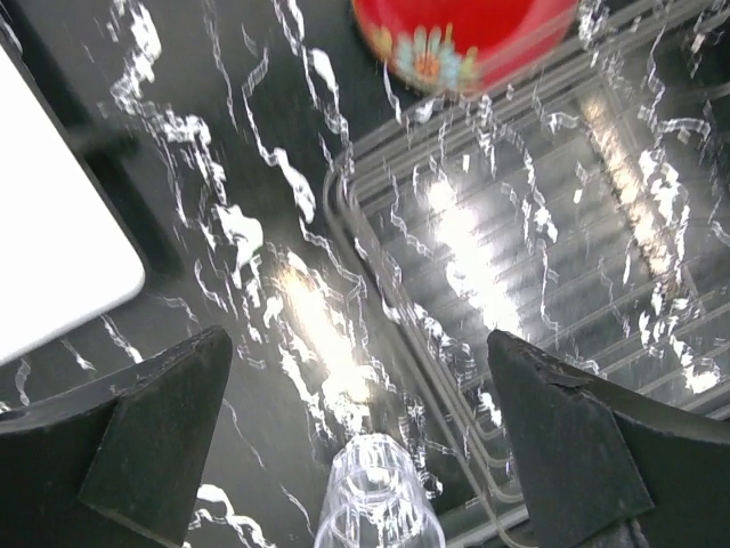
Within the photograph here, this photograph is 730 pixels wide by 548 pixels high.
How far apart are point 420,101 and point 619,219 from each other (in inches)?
7.01

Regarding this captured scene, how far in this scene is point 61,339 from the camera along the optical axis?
0.336 meters

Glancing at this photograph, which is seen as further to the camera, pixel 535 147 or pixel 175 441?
pixel 535 147

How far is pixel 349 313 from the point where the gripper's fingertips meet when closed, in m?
0.194

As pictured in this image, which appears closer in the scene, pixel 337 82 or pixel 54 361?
pixel 337 82

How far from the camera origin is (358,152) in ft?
1.058

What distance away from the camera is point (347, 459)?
34.2 cm

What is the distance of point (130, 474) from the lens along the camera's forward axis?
0.084 meters

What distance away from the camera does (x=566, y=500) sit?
0.093 m

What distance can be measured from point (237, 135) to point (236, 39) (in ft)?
0.212

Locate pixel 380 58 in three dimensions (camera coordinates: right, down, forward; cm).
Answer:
(1.0, -15.5, 31.2)

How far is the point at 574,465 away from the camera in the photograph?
8.9cm

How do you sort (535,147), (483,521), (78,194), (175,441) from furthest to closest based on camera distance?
(483,521) → (535,147) → (78,194) → (175,441)

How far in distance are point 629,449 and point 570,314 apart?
30.4 centimetres

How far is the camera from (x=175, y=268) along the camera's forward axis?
0.331m

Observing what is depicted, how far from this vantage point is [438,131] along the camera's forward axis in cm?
32.3

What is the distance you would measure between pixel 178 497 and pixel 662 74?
1.296ft

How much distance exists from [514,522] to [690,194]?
0.306 metres

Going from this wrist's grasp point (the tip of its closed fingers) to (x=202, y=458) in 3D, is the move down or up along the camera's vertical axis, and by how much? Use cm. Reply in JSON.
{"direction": "down", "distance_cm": 3.1}

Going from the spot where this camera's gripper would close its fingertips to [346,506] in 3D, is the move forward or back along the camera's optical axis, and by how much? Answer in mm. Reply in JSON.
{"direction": "forward", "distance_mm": 125}

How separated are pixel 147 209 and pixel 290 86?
136 mm

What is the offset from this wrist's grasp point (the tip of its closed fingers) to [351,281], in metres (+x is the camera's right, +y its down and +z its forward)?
(-0.009, -0.017, 0.189)

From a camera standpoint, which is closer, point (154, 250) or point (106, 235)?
point (106, 235)

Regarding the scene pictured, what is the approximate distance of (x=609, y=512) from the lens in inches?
3.03

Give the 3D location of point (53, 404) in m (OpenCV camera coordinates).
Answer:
(-0.057, 0.023, 0.080)

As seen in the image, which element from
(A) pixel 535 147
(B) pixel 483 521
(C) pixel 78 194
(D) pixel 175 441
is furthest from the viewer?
(B) pixel 483 521

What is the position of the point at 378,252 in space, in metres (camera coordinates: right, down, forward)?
(0.009, -0.019, 0.336)
